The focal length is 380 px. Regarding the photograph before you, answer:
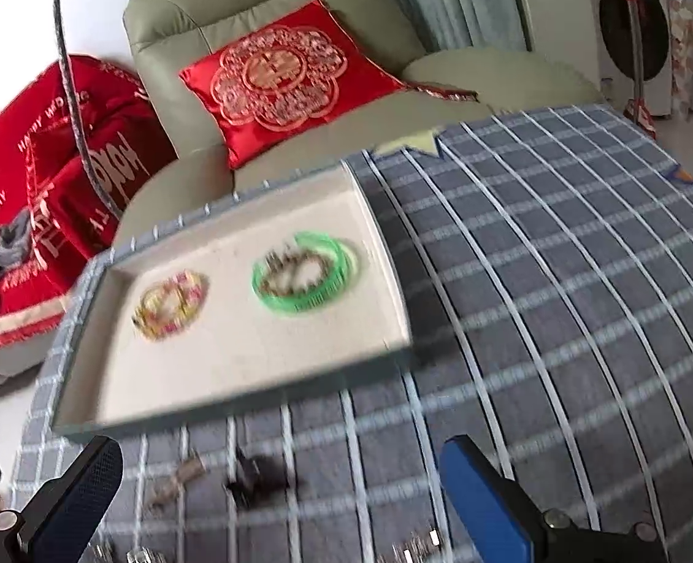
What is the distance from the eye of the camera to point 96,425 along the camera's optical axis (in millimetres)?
214

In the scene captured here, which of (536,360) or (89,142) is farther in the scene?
(89,142)

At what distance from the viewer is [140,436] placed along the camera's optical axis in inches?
9.21

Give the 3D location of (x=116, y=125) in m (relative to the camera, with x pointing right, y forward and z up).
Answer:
(-0.724, 1.005, 0.550)

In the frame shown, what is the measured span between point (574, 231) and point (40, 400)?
0.538 metres

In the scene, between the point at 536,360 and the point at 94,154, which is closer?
the point at 536,360

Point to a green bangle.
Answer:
(308, 273)

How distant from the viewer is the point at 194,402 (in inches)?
8.01

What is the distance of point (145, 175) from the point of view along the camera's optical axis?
106.1cm

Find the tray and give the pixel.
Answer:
(383, 260)

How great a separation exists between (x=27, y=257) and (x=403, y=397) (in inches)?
47.92

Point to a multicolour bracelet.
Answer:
[170,306]

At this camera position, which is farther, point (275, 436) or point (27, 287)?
point (27, 287)

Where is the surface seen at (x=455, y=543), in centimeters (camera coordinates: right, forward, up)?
(6.0, 14.6, -12.3)

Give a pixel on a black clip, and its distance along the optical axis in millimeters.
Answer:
[256, 475], 183 millimeters

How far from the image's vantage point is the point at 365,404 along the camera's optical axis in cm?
21.3

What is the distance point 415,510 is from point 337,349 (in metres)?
0.114

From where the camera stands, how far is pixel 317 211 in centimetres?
35.5

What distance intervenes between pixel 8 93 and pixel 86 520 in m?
2.011

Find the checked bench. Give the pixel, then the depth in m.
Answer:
[566,282], 0.228 m

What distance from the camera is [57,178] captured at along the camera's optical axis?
0.711 metres

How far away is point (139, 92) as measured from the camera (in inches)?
45.67
